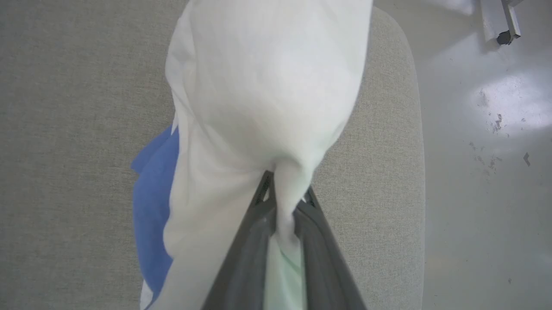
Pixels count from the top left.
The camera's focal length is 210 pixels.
The range from the camera to pixel 45,35 is seventeen centimetres.
From the lens, pixel 458,156 is about sixty-eight centimetres away.
As the crow flies, pixel 122,79 to pixel 448,283 is eighty-three centimetres.
Along the camera's viewing axis, pixel 117,26 is nineteen centimetres out.
